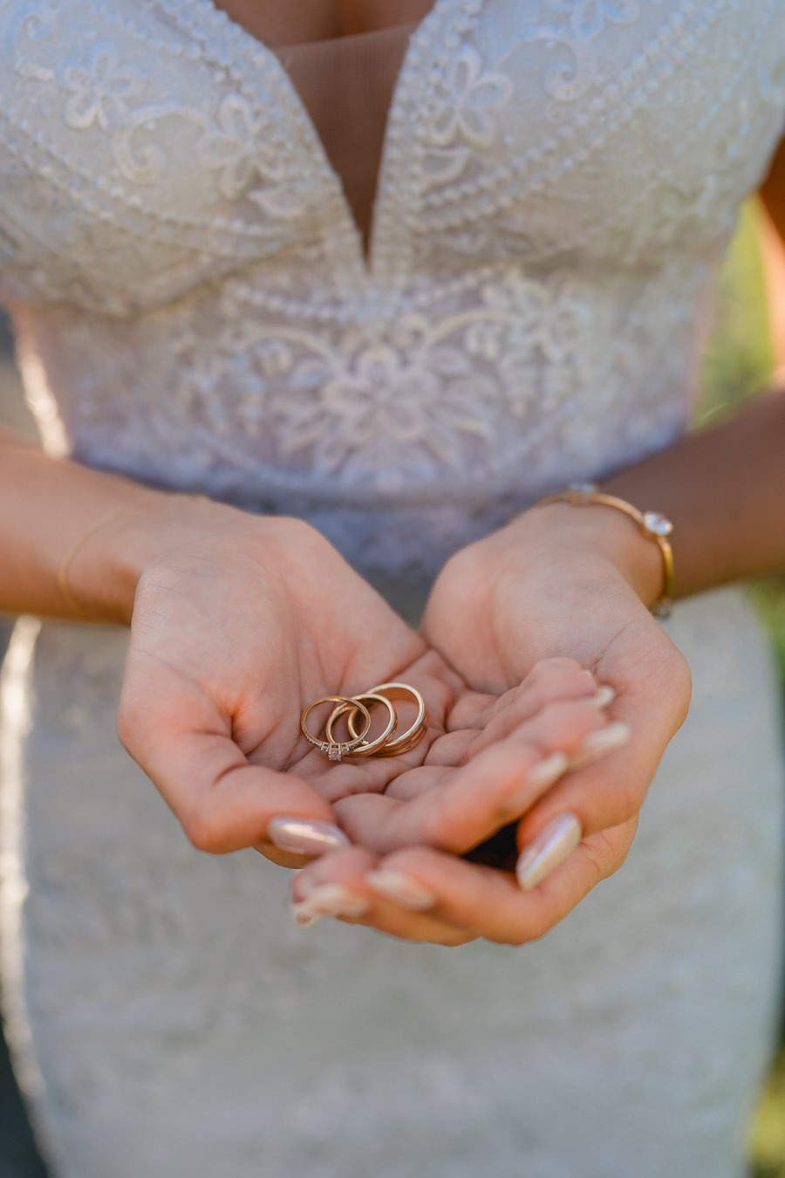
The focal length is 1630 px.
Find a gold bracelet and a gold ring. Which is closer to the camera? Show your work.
Gold bracelet: at (643, 522), depth ≈ 54.9 cm
Gold ring: at (410, 732), depth ≈ 47.3 cm
Depths: 47.3 < 54.9
Answer: gold ring
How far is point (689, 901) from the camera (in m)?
0.653
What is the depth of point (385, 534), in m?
0.596
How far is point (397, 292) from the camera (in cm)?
54.9
